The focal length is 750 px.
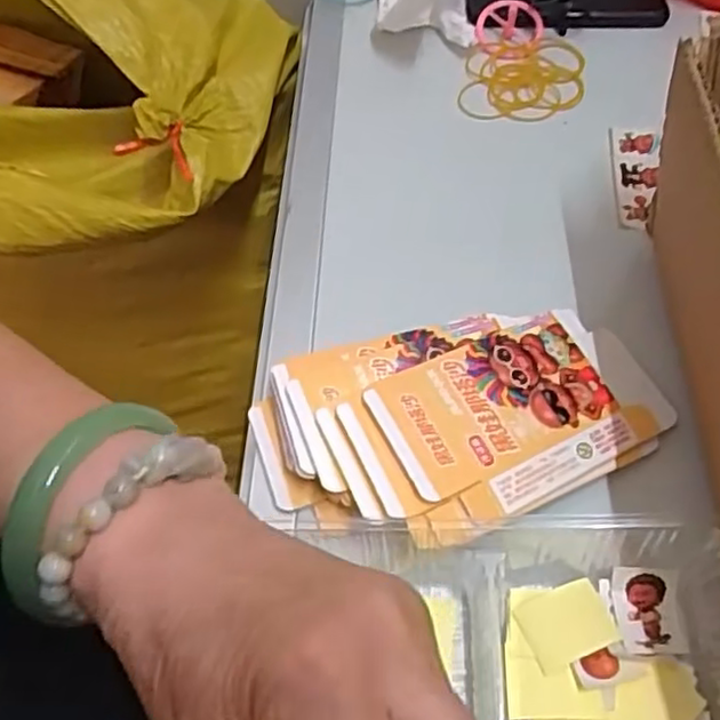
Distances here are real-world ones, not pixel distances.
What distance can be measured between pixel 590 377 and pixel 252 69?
14.38 inches

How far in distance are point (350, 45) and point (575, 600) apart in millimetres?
440

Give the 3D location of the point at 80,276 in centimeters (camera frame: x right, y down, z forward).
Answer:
(-27.5, -8.5, 77.3)

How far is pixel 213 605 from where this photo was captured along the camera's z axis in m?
0.21

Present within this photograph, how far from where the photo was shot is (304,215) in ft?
2.09

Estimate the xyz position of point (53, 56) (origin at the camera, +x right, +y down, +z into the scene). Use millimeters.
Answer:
(-288, -287, 724)

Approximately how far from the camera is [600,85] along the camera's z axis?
51.9cm

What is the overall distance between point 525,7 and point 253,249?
1.099ft

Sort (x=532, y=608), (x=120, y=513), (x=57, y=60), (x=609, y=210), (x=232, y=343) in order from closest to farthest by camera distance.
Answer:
(x=120, y=513), (x=532, y=608), (x=609, y=210), (x=57, y=60), (x=232, y=343)

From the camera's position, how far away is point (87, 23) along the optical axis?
1.692 ft

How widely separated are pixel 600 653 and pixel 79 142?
541 millimetres

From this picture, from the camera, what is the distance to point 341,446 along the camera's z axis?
1.162 ft

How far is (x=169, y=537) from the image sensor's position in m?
0.24

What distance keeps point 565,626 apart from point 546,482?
62 millimetres

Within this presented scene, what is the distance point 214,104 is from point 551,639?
0.44m

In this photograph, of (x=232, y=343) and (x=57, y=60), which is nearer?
(x=57, y=60)

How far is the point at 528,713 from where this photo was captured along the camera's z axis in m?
0.32

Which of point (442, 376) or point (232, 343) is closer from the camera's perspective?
point (442, 376)

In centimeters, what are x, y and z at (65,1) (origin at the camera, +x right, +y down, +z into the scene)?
(-20.0, -24.5, 52.0)

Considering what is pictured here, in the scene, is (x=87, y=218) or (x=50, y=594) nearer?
(x=50, y=594)

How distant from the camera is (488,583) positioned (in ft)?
1.05

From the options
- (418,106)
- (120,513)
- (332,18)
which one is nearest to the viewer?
(120,513)

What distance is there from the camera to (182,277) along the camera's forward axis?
765 millimetres
